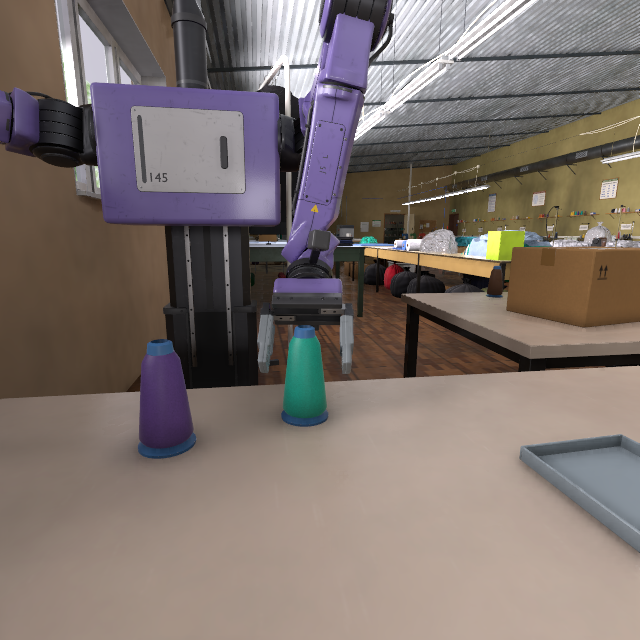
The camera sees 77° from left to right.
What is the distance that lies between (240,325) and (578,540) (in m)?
0.831

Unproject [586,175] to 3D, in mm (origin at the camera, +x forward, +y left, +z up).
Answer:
(11662, -7768, 4212)

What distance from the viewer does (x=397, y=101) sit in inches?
166.63

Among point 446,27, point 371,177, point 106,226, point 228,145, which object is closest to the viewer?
point 228,145

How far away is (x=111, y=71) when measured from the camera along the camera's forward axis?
3.235 m

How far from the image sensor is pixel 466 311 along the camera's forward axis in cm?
125.9

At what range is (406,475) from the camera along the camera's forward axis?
39.5 cm

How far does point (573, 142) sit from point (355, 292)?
9.806 metres

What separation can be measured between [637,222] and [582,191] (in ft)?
7.065

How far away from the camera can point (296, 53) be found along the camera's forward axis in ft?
18.600

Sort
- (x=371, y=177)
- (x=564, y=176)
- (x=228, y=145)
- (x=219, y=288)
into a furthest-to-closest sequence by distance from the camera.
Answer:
(x=371, y=177) → (x=564, y=176) → (x=219, y=288) → (x=228, y=145)

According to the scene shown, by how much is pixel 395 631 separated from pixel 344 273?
10.453 metres

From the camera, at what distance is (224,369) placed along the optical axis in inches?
40.83

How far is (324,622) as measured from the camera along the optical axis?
0.802 feet

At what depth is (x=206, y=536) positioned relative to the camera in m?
0.314

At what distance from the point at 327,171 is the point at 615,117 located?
45.355 feet

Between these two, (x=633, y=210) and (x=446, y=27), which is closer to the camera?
(x=446, y=27)

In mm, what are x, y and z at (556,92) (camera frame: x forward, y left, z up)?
(8718, -5153, 4957)

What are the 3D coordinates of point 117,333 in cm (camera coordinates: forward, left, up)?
(249.9, 126.5, -8.4)

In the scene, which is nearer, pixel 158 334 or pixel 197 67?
pixel 197 67

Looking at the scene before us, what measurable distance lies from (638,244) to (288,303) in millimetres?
8747

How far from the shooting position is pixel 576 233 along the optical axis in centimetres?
1208.3

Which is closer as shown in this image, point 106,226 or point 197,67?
point 197,67
